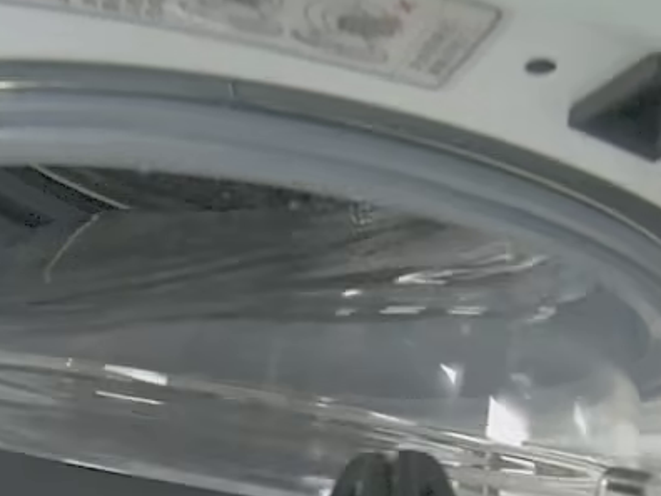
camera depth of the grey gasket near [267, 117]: 0.172 m
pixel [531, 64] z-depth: 0.143 m
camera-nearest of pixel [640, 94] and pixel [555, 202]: pixel [640, 94]
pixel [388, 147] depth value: 0.175 m
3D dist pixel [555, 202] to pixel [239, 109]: 0.069 m
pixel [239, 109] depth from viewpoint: 0.172 m
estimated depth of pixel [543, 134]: 0.163 m
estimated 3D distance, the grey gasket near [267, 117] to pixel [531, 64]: 0.055 m
